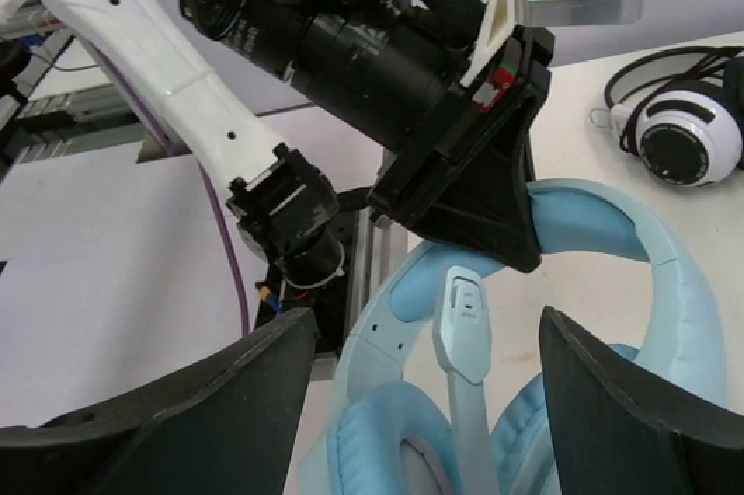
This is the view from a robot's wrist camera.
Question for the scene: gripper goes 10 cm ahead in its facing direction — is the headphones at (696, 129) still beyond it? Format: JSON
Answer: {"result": true}
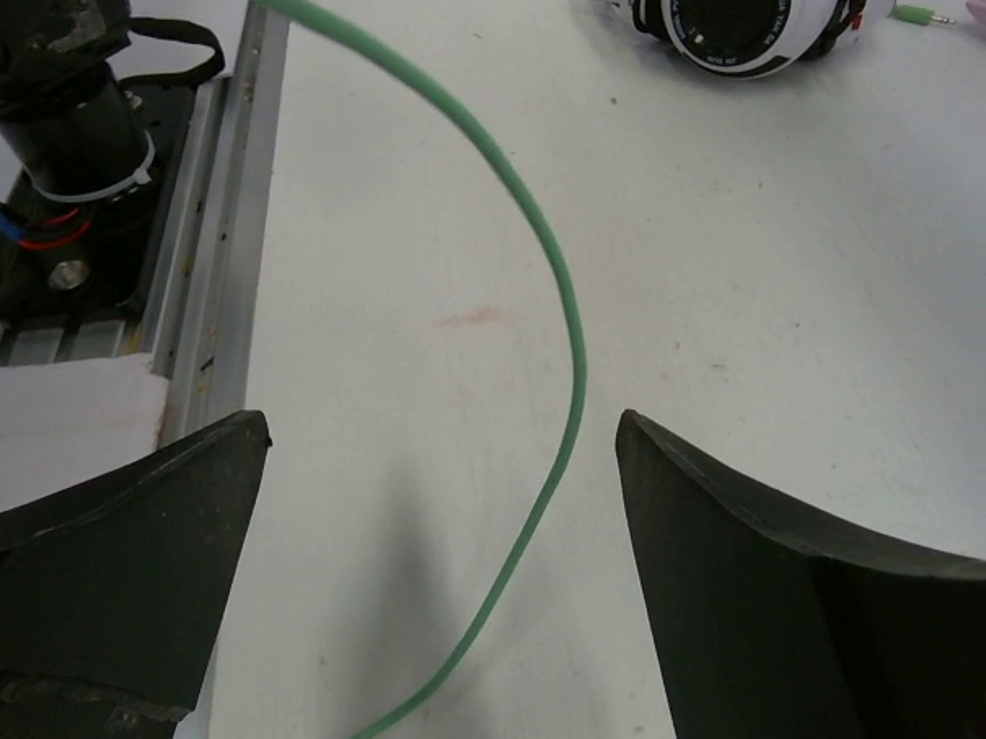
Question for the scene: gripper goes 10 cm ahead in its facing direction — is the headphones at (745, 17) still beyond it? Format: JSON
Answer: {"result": true}
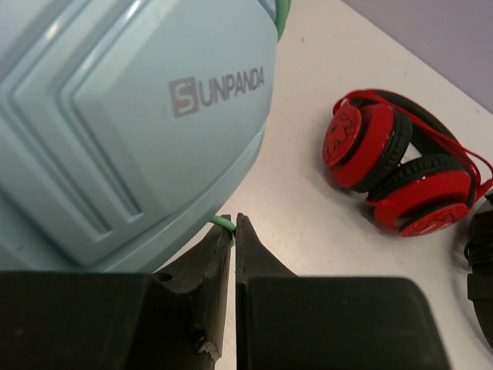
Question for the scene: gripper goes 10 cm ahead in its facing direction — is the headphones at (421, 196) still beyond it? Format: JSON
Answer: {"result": false}
